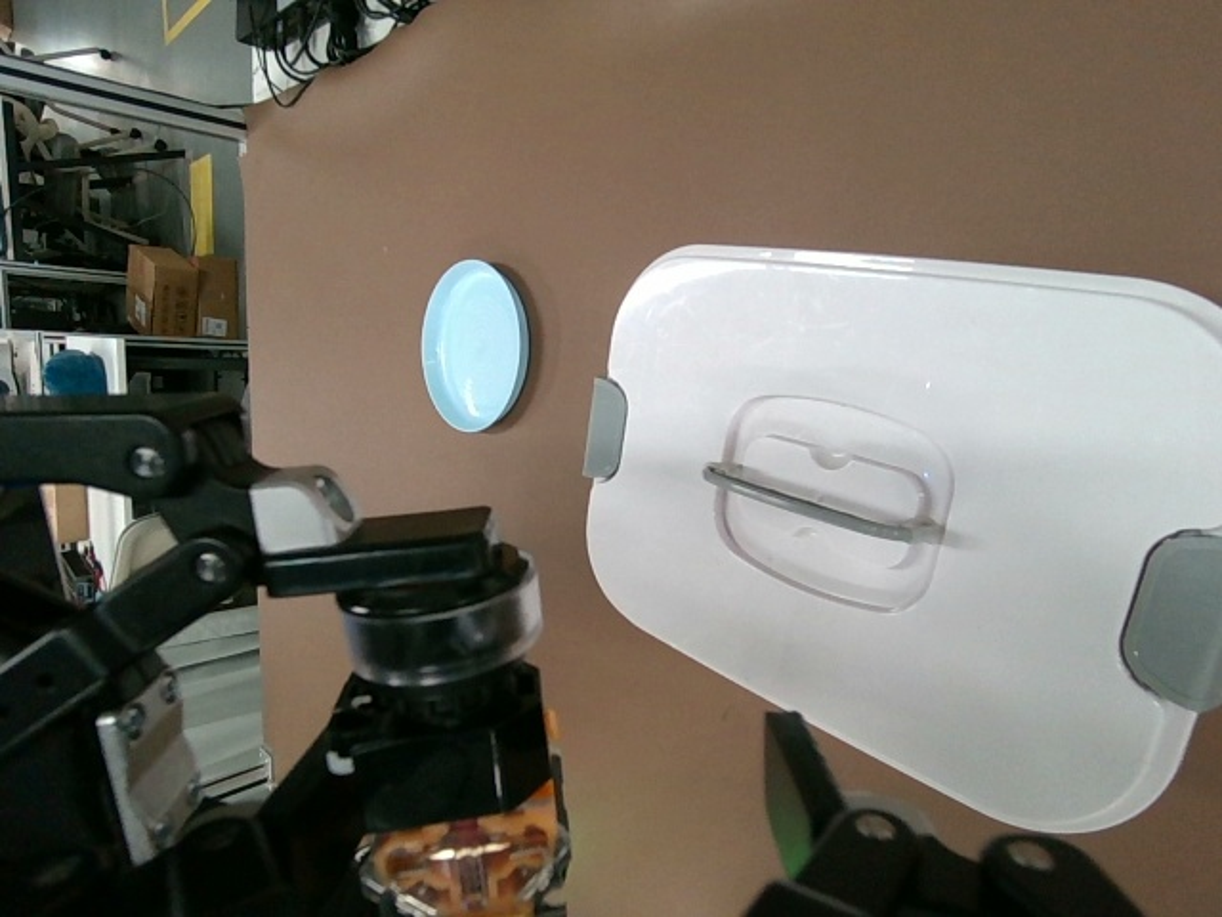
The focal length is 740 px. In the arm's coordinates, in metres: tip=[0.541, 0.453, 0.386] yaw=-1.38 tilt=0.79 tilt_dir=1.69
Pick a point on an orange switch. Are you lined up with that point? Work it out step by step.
Orange switch: at (461, 856)
Where the gripper would land if lowered straight down: (959, 565)
Error right in the image ~ 0.026 m, after correcting for the viewing angle (in raw pixels, the point is left of the landing spot)
Error up in the image ~ 0.002 m
Image right, in the arm's axes = (cos(yaw), sin(yaw)) = (cos(-1.38), sin(-1.38)) = (0.190, -0.982)
Image up, in the arm's axes = (-sin(yaw), cos(yaw)) = (0.982, 0.190)
Move = error right * image right + error up * image up = 0.026 * (0.190, -0.982) + 0.002 * (0.982, 0.190) = (0.007, -0.025) m
Goal = tip + move = (0.541, 0.453) + (0.007, -0.025) = (0.548, 0.428) m
Distance to move = sqrt(0.007**2 + (-0.025)**2) = 0.026 m
Lined up (within 0.02 m)? 0.026 >= 0.02, so no
